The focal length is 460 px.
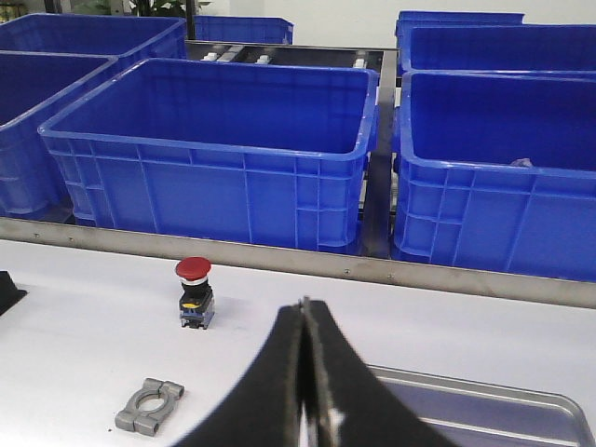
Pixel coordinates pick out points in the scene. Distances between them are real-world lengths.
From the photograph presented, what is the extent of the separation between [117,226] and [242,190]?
21.2 cm

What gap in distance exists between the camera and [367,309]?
21.82 inches

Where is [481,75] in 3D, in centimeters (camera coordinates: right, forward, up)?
(29.4, 72.9, 21.6)

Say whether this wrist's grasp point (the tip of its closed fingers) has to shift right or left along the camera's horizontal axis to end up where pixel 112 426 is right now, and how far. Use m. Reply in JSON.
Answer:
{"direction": "left", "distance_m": 0.165}

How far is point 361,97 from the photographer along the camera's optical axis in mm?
786

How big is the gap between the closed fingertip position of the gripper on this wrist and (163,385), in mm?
367

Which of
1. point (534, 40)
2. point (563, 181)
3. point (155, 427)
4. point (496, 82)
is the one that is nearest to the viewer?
point (155, 427)

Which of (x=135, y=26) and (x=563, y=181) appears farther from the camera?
(x=135, y=26)

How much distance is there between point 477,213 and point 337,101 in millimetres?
359

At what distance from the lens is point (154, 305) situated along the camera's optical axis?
21.99 inches

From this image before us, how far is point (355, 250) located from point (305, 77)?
339mm

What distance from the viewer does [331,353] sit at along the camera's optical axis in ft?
0.286

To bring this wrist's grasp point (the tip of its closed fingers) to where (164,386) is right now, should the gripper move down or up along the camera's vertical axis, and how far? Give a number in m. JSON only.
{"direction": "down", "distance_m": 0.131}

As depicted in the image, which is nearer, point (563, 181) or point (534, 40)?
point (563, 181)

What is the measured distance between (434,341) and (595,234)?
0.712ft

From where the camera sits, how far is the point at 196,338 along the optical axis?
509 mm

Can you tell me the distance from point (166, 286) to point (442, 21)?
1.400 metres

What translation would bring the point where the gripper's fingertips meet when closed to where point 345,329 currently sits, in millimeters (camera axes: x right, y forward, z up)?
(54, 406, -100)

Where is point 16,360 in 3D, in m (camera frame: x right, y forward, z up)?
(-0.289, 0.480, -0.154)

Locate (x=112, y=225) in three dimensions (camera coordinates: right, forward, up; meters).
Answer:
(-0.265, 0.667, -0.019)

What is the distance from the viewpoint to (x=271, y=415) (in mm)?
68

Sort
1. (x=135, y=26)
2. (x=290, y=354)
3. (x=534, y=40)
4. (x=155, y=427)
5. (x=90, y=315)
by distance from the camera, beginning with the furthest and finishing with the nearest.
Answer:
(x=135, y=26), (x=534, y=40), (x=90, y=315), (x=155, y=427), (x=290, y=354)

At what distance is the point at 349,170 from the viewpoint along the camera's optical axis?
1.747 feet

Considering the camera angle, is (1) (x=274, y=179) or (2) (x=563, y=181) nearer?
(2) (x=563, y=181)

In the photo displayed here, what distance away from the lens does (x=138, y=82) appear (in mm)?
807

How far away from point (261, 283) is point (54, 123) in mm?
347

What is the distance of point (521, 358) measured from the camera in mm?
484
